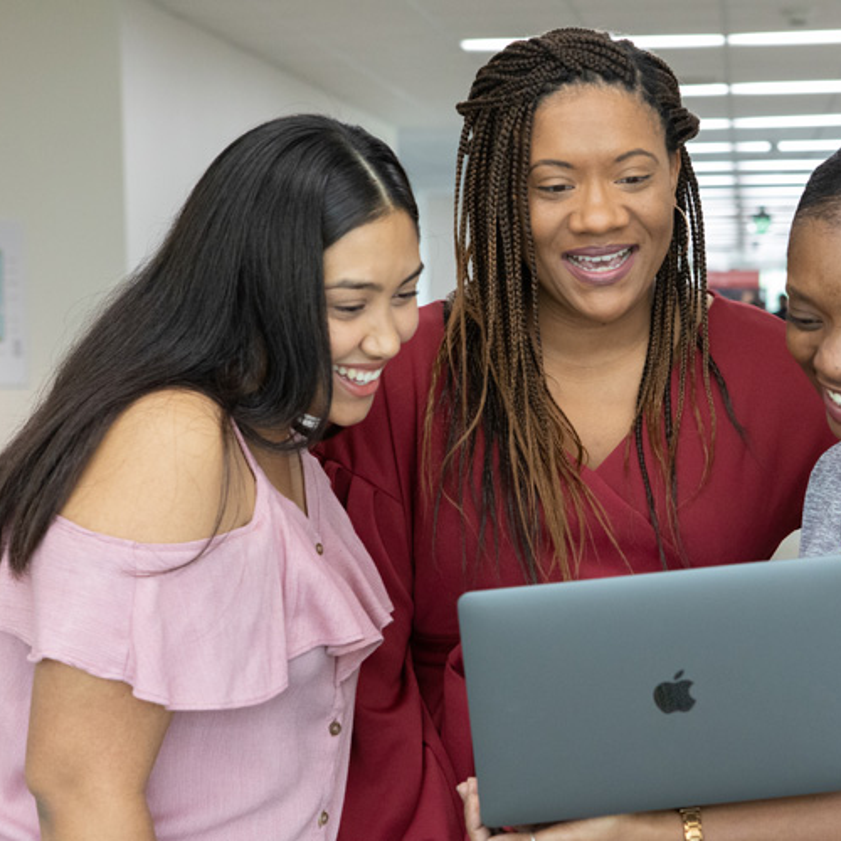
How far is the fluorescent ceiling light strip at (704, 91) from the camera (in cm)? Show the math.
Opposite edges: (680, 91), (730, 89)
Actual size ~ 32.9 cm
Size in the image = sqrt((730 - 680)**2 + (91 - 89)**2) = 50 px
Focal length ~ 1300 px
Depth = focal length * actual size / size in the image = 1300 * 32.9 / 50 = 855.4 cm
